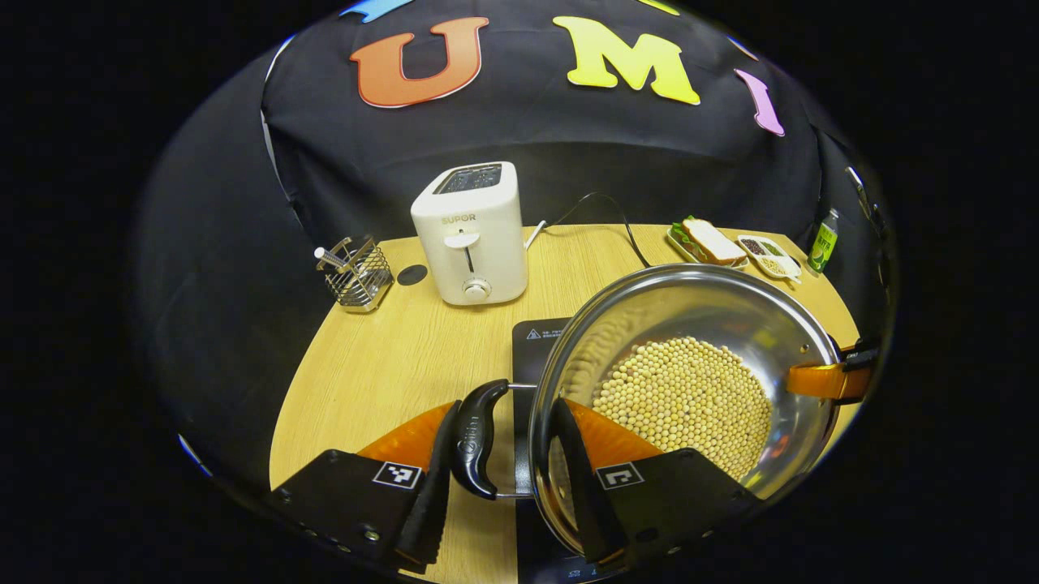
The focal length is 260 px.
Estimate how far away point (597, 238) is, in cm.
44.6
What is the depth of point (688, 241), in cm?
37.9
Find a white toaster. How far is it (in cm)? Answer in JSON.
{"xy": [467, 220], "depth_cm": 23.6}
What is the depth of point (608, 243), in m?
0.429
